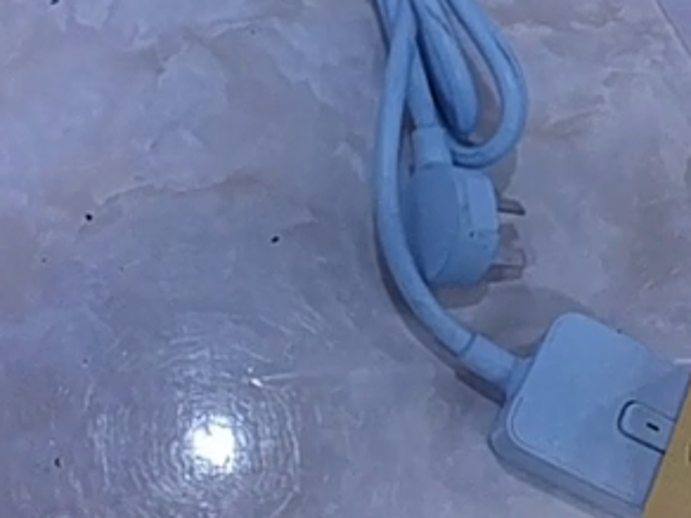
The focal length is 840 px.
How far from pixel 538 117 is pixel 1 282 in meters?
0.19

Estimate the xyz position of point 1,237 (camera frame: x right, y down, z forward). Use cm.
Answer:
(-11.1, -0.5, 25.4)

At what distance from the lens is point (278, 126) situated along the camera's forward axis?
0.28 metres

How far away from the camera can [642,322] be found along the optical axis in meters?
0.26

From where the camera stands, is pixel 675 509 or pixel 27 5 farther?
pixel 27 5

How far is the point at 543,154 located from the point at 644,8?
88 millimetres

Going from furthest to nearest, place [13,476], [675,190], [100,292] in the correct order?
[675,190] → [100,292] → [13,476]

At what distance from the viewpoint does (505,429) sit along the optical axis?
0.22 m

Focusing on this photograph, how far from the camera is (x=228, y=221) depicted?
0.26 m

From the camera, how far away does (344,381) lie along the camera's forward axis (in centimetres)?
24.8

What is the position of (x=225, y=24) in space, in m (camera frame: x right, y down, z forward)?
(-0.044, -0.083, 0.290)

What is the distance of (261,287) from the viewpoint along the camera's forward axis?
25.6cm

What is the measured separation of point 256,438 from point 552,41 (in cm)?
18.0

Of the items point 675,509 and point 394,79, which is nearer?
point 675,509

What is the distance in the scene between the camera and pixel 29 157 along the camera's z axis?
0.870 ft

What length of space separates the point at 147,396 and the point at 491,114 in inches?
5.64

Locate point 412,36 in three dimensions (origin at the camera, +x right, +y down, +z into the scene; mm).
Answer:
(21, -71, 262)

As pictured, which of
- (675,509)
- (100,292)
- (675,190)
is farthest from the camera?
(675,190)

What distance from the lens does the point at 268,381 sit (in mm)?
246

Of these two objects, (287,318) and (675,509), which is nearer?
(675,509)

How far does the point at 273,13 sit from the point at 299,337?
120 millimetres

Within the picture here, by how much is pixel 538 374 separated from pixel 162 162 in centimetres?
13.6

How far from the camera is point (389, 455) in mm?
240
